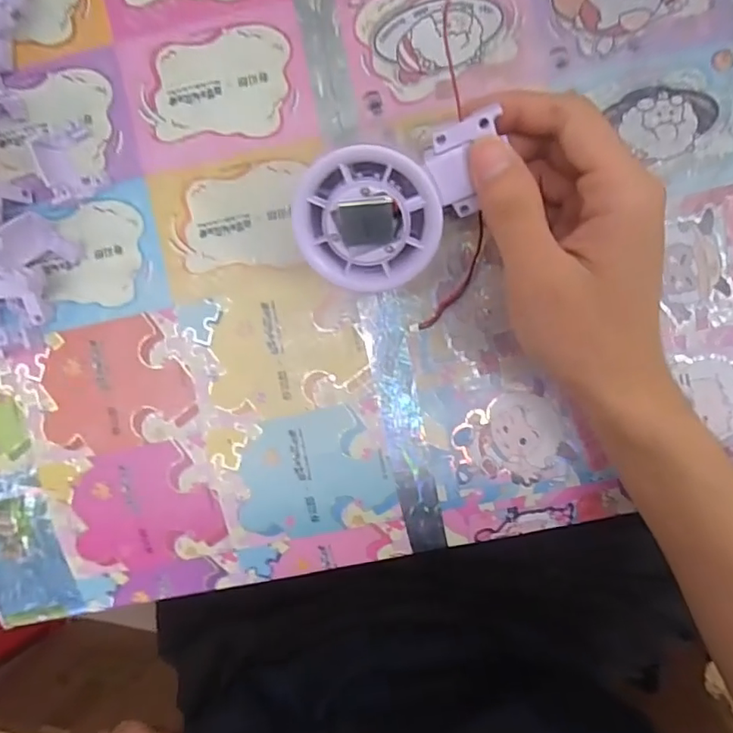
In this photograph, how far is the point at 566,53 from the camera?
0.263 m

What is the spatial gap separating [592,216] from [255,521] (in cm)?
21.5

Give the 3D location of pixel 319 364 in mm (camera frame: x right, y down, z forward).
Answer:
(-24, -1, 277)

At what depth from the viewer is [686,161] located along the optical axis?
0.865 feet

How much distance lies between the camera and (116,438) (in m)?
0.283

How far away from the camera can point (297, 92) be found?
0.886ft

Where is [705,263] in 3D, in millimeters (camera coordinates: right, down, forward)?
(166, -50, 266)

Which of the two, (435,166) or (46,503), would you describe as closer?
(435,166)

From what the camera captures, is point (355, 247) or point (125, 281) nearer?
point (355, 247)

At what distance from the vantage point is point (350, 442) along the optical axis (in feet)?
0.908

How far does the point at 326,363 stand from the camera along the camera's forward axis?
277 millimetres

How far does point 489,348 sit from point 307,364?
9.3 cm

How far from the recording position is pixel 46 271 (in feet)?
0.902

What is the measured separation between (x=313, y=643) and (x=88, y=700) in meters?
0.650

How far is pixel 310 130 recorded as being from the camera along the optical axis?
0.271 metres

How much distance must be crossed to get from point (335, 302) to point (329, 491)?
9.7cm

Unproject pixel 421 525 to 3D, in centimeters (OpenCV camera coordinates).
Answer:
(2.9, 8.4, 28.7)

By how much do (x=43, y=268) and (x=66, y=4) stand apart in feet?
0.429

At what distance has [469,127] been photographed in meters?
0.211

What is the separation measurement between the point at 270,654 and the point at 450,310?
0.288 m

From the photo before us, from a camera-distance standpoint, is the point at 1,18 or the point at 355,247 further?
the point at 1,18
